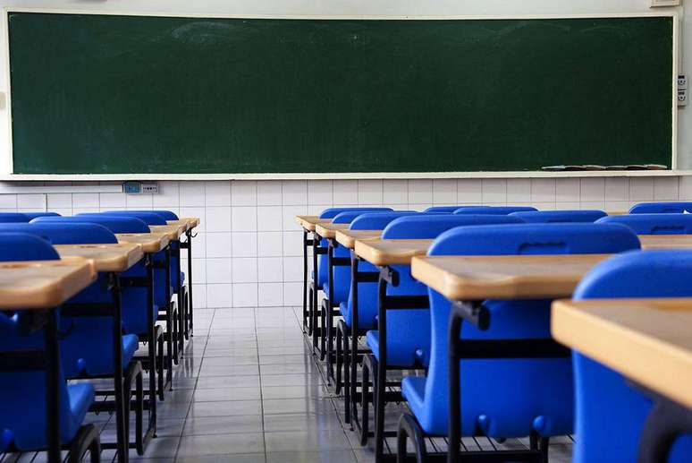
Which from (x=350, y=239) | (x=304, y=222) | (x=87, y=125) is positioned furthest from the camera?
(x=87, y=125)

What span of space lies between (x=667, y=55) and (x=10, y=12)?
5.56 m

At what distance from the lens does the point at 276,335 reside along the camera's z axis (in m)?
5.37

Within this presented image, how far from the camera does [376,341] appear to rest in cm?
251

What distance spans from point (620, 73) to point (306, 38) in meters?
2.79

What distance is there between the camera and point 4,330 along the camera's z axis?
5.19 feet

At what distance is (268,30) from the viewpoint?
650 centimetres

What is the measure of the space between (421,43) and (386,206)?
1.44 metres

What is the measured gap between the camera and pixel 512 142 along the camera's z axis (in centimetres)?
674

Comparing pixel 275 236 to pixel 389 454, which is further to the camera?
pixel 275 236

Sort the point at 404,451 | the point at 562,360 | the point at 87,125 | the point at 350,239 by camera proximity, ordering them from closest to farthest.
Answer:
the point at 562,360, the point at 404,451, the point at 350,239, the point at 87,125

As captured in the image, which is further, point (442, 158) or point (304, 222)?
point (442, 158)

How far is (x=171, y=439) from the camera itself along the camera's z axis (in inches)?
120

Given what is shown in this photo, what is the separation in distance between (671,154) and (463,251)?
5.89 m

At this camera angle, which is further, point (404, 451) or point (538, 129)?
point (538, 129)

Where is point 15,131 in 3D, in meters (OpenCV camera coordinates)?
(-2.69, -0.81, 6.24)

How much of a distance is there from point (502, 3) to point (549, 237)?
5644 mm

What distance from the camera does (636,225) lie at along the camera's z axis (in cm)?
232

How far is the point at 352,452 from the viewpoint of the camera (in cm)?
286

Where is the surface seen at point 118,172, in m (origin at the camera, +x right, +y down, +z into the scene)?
(-1.89, -0.49, 6.38)

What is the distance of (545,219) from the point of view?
8.90ft

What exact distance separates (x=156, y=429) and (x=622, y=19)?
5485 mm

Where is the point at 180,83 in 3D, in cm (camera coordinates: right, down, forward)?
(-139, -124, 644)
